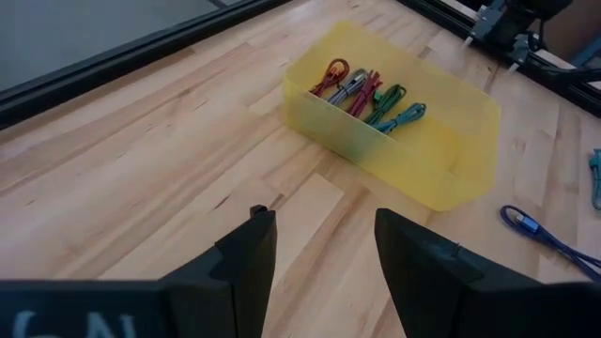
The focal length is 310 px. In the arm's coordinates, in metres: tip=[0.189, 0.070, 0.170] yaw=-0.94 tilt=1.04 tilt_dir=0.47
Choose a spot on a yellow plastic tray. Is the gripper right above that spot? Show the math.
Yellow plastic tray: at (408, 158)
Going straight down, the gripper lands at: (258, 330)
Error right in the image ≈ 0.131 m
Error up in the image ≈ 0.154 m
Image right, in the arm's axes = (cos(yaw), sin(yaw)) = (cos(-0.94), sin(-0.94)) = (0.590, -0.808)
Image up, in the arm's axes = (-sin(yaw), cos(yaw)) = (0.808, 0.590)
Move = error right × image right + error up × image up = 0.131 × (0.590, -0.808) + 0.154 × (0.808, 0.590) = (0.202, -0.015) m
Target = tip + move = (0.189, 0.070) + (0.202, -0.015) = (0.391, 0.055) m
Length of the move = √(0.202² + (-0.015)²) = 0.203 m
Lined up (within 0.02 m)? 0.203 ≥ 0.02, so no
